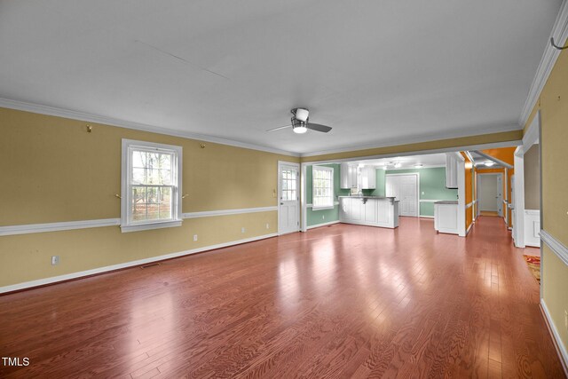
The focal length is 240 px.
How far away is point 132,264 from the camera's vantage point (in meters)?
4.07

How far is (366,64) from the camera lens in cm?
216

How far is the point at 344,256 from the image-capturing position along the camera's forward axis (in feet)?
15.2

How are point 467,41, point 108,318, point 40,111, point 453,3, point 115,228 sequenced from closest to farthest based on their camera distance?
point 453,3 → point 467,41 → point 108,318 → point 40,111 → point 115,228

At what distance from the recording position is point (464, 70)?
2.28 meters

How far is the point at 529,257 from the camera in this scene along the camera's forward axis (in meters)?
4.43

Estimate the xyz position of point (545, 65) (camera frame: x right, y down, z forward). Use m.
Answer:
(2.23, -1.06, 2.04)

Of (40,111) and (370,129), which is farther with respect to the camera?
(370,129)

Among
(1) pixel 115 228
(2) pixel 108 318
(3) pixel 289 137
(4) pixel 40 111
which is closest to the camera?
(2) pixel 108 318

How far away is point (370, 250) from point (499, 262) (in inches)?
84.1

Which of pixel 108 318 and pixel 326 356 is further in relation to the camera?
pixel 108 318

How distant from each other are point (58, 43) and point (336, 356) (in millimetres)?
3267

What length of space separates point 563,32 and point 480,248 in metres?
4.89

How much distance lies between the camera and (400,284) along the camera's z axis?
10.6 feet

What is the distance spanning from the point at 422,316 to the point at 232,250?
12.2 ft

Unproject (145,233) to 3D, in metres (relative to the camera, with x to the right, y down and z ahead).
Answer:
(-2.45, 0.78, 4.22)

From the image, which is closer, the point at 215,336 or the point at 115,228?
the point at 215,336

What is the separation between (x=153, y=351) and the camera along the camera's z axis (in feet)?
6.35

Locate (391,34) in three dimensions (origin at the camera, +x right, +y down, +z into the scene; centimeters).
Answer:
(78, -113, 174)

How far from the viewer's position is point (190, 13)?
1538 mm

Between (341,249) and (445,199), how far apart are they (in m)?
7.44

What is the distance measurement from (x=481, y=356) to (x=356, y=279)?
5.46ft

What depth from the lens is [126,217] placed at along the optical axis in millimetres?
3977
